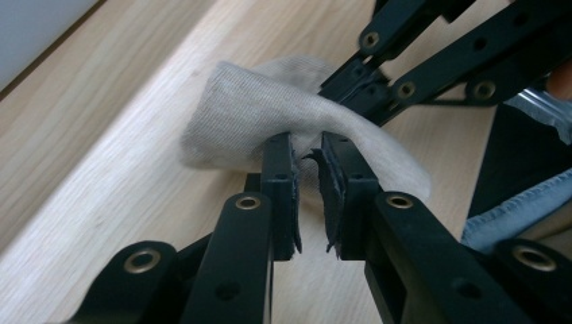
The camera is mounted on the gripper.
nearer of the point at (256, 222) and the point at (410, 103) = The point at (256, 222).
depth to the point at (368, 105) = 10.8 centimeters.
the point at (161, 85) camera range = 14.4 centimeters.
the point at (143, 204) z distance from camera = 12.6 centimeters.
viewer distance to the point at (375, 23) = 10.4 centimeters.
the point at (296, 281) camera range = 12.8 centimeters.
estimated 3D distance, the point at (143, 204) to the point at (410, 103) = 11.4 centimeters.
